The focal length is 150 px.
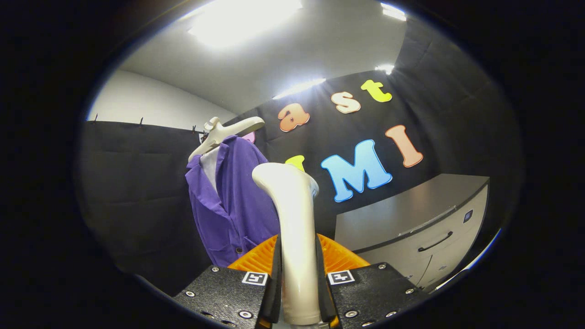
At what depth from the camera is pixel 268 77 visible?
219.2 cm

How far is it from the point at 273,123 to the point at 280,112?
0.119m

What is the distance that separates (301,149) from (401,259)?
0.872 meters

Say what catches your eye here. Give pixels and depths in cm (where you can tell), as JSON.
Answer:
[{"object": "grey cabinet", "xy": [412, 228], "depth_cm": 25.2}, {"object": "white hanger", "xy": [219, 132]}, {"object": "drawer handle", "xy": [424, 249]}, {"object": "purple shirt", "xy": [232, 201], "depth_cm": 38.8}, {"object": "white garment steamer", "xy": [292, 214], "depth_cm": 12.9}]

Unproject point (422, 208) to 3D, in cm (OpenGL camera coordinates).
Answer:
(37.0, -12.8, -31.1)

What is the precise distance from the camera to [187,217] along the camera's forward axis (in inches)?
31.75

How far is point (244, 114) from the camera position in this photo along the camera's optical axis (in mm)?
1157

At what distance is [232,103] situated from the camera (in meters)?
2.676

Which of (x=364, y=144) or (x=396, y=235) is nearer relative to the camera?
(x=396, y=235)

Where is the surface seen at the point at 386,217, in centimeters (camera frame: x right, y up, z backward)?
(27.8, -16.7, -38.3)

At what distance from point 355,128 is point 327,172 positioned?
1.198 ft

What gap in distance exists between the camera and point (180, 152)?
0.976m

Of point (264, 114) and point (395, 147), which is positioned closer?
point (395, 147)

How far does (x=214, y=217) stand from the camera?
1.267 feet

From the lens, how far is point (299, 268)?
91 mm

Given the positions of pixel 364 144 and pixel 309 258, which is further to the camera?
pixel 364 144

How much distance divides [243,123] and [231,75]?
2.345 metres

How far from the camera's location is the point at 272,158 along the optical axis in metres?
1.019
